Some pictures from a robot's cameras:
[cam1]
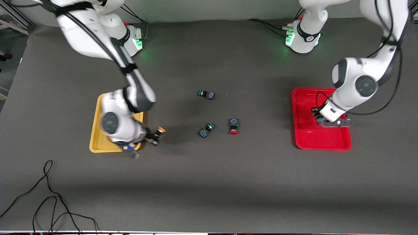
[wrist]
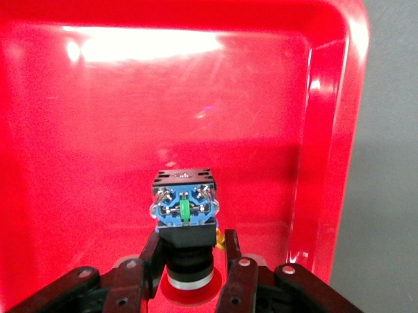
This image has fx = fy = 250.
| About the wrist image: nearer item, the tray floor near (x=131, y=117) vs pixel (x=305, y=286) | pixel (x=305, y=286) |
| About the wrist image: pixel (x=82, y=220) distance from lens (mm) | 210 |
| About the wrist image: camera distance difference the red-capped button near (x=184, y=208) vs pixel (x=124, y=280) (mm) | 33 |
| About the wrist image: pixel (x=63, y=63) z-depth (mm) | 182 |
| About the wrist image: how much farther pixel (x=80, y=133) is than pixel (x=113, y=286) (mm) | 98 |
